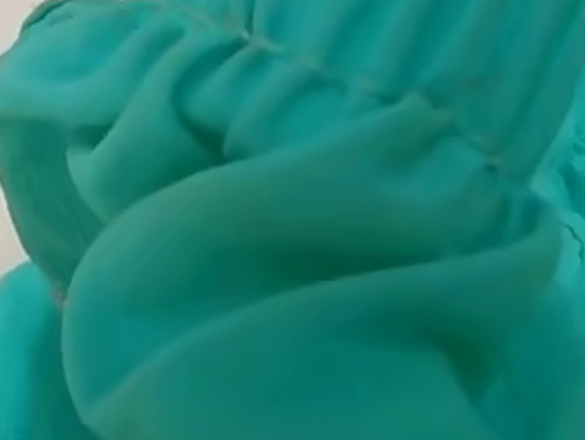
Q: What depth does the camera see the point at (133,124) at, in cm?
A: roughly 7.3 cm
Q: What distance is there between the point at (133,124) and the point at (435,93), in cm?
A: roughly 2.4 cm
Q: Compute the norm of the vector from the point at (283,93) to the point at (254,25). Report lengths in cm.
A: roughly 0.8 cm
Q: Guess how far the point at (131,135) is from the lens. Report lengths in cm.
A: roughly 7.3 cm
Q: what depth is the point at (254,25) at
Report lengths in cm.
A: roughly 7.4 cm
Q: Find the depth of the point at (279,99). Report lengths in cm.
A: roughly 7.0 cm
